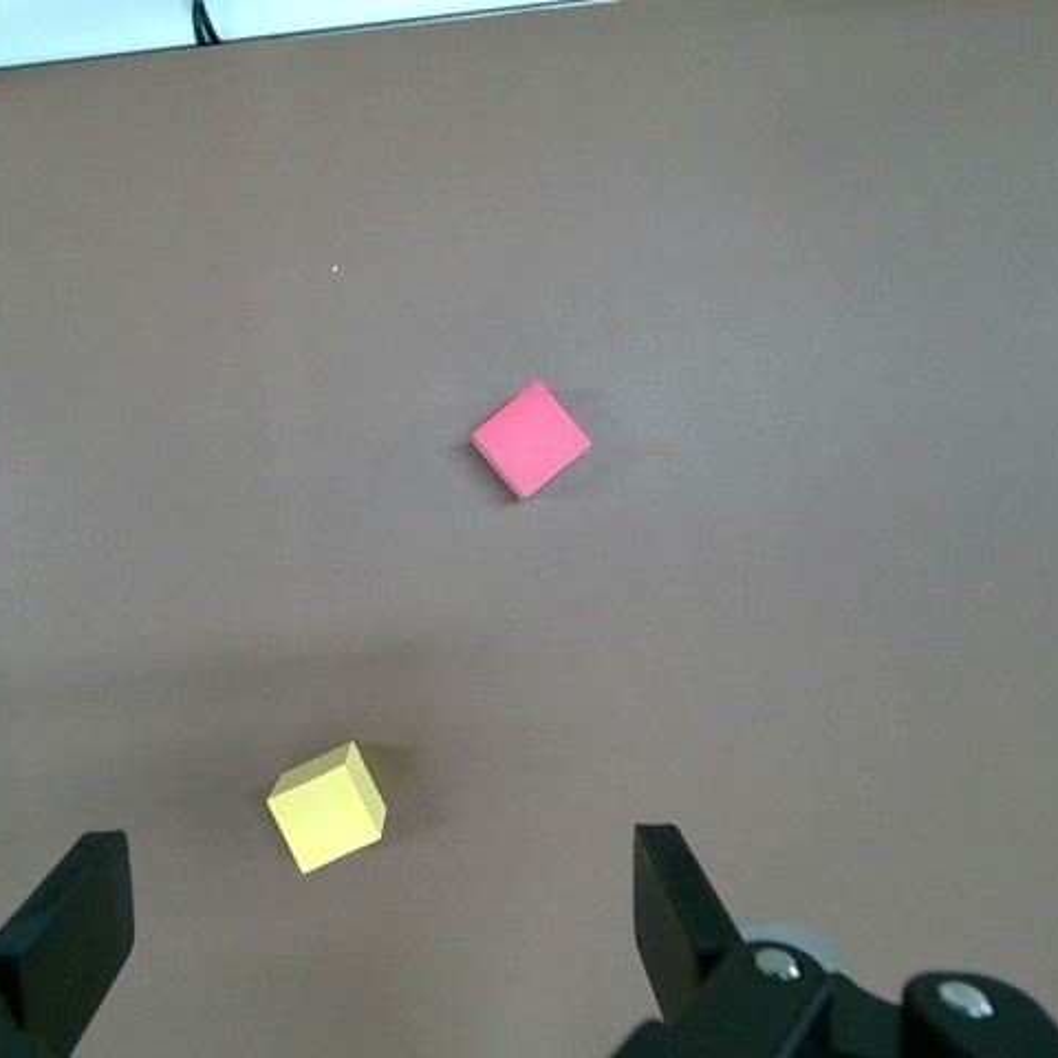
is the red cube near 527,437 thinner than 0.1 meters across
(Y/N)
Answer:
Y.
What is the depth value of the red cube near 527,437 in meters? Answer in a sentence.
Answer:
Measured from the camera, the red cube near 527,437 is 0.591 meters away.
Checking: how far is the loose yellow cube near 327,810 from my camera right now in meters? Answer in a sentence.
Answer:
The camera is separated from the loose yellow cube near 327,810 by 0.600 meters.
